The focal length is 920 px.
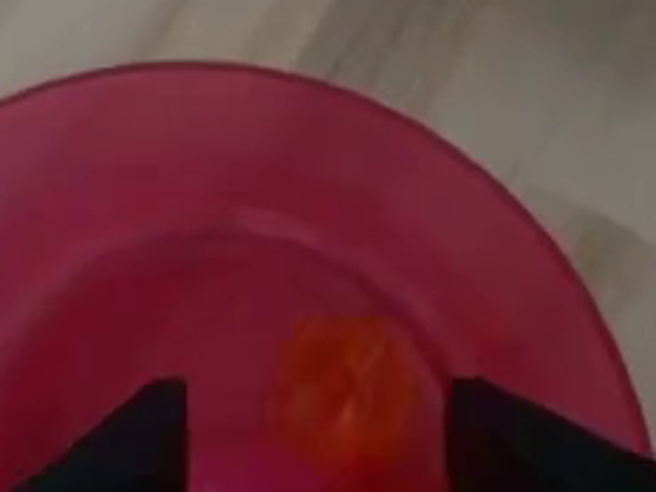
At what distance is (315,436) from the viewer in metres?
0.153

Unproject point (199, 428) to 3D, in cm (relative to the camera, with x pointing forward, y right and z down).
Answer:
(15.3, -2.2, 3.1)

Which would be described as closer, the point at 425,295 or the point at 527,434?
the point at 527,434

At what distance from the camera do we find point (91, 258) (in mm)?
153

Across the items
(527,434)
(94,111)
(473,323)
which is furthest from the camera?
(473,323)

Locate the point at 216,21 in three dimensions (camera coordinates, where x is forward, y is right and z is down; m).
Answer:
(0.172, -0.021, -0.042)

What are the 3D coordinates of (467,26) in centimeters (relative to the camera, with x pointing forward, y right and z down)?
(17.0, 2.5, -4.0)

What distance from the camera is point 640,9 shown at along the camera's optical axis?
17.0 cm

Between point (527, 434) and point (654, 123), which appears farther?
point (654, 123)

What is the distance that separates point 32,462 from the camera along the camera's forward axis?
0.151 m

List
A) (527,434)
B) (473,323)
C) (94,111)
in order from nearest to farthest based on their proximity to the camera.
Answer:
(527,434), (94,111), (473,323)

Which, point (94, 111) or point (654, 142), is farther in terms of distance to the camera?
point (654, 142)

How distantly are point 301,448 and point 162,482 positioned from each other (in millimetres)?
74

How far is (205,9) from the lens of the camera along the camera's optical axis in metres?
0.173

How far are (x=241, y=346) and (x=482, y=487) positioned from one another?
0.220ft

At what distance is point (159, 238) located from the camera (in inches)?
6.10

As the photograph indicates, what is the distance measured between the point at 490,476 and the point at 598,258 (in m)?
0.077

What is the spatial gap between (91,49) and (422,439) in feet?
0.308

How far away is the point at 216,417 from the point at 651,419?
2.85 inches

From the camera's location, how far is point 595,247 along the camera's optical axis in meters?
0.161

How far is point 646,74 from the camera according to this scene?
0.168 metres

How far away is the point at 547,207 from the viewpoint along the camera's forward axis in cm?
16.3

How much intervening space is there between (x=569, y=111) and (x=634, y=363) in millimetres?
45
